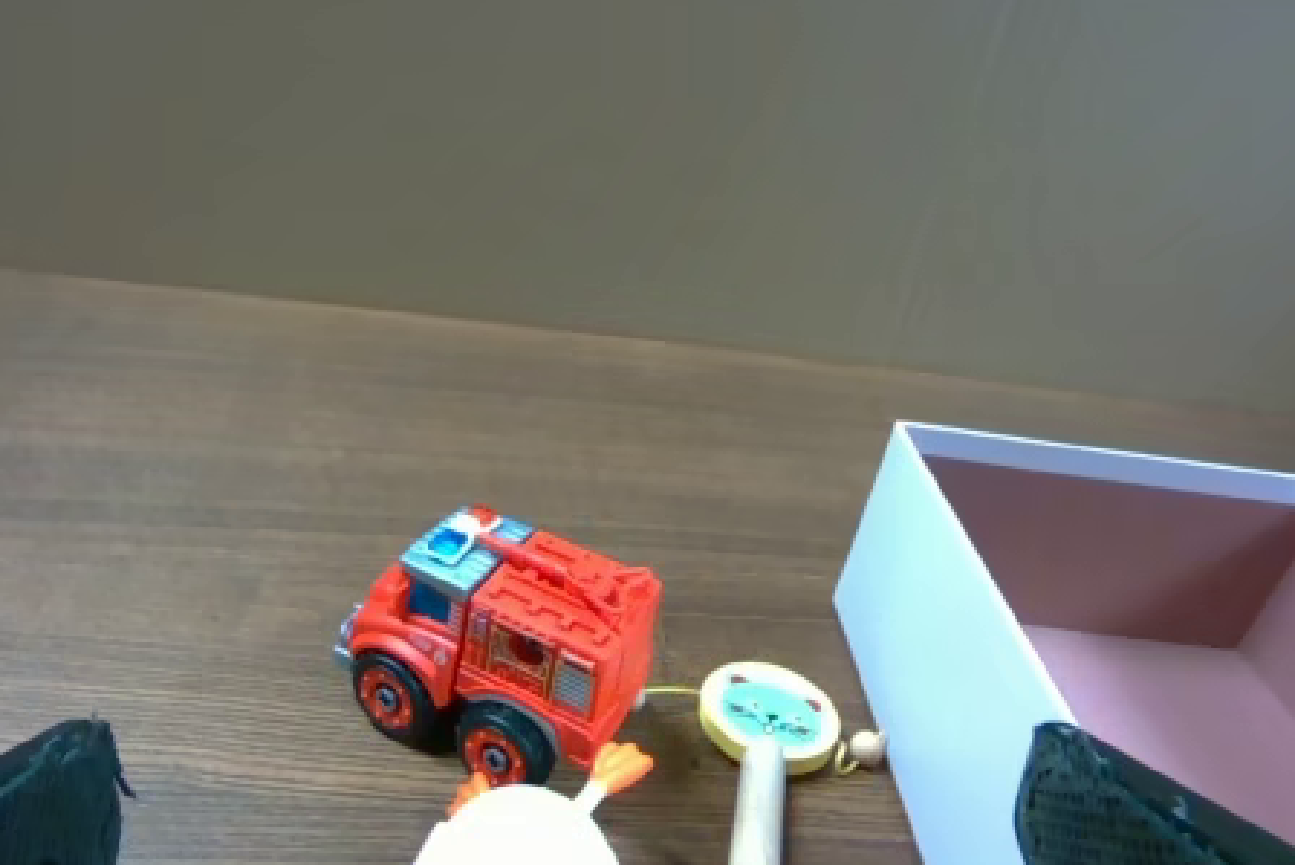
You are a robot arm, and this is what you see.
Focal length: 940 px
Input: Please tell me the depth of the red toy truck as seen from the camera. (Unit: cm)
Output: Estimated at 28.5 centimetres.
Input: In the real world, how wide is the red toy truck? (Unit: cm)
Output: 9.5 centimetres or so.
